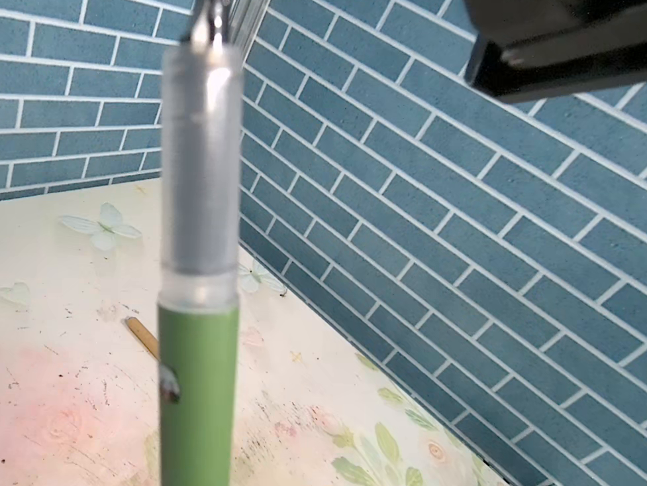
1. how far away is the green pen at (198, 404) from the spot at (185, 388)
0.3 centimeters
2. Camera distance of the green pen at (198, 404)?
5.9 centimeters
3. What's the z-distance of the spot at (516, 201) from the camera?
66.3 centimeters
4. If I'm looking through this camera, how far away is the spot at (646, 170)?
61.5 centimeters
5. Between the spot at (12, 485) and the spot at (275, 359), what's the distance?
34.3 centimeters
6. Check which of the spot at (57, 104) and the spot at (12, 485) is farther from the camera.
the spot at (57, 104)
